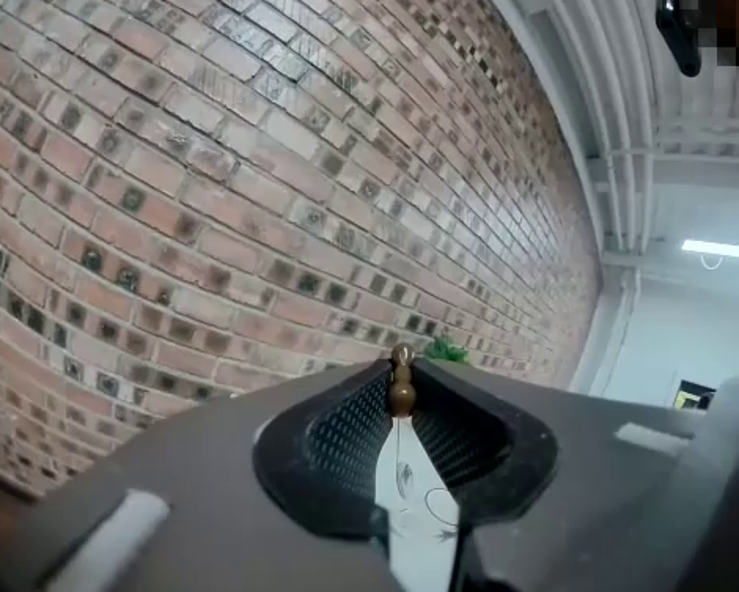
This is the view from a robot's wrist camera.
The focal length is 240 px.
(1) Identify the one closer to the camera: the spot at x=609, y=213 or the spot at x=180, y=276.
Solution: the spot at x=180, y=276
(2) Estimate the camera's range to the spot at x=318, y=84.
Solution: about 360 mm
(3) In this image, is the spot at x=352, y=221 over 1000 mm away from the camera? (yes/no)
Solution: no
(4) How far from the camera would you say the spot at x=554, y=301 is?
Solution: about 1295 mm
